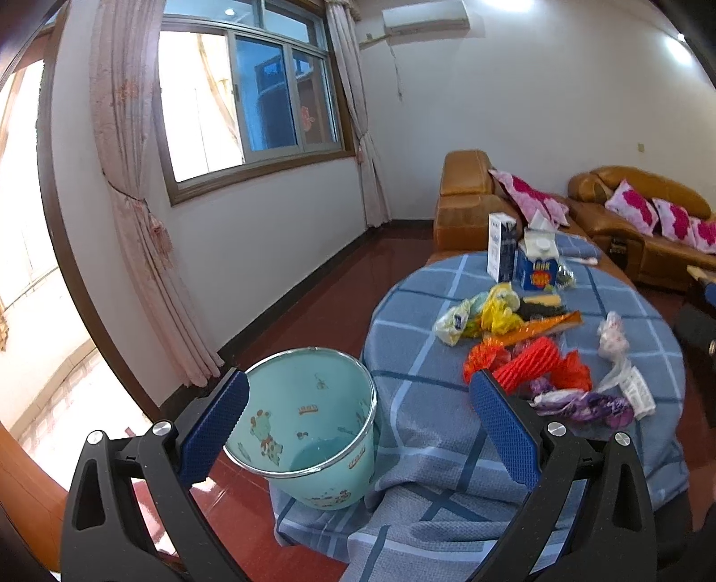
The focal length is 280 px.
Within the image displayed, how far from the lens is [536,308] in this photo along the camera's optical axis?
363mm

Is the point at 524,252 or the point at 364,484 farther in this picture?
the point at 524,252

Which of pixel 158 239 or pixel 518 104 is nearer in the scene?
pixel 158 239

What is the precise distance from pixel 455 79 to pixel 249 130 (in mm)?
1969

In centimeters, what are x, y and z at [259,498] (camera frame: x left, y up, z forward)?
(33.5, -69.1, 70.4)

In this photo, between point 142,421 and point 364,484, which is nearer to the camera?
point 364,484

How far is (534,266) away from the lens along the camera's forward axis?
0.450m

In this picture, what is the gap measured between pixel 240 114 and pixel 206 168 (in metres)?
0.417

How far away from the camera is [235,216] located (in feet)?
4.272

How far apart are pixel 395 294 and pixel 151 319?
0.980 m

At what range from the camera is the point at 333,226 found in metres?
2.179

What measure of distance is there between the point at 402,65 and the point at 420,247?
6.169ft

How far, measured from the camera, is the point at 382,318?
1.483ft

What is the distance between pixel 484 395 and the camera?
9.7 centimetres

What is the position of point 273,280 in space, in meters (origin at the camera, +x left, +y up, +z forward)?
(0.519, 0.082, 1.636)

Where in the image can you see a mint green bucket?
[309,425]

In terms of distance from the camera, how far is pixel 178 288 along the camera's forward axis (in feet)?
3.057

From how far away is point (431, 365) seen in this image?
34.7cm
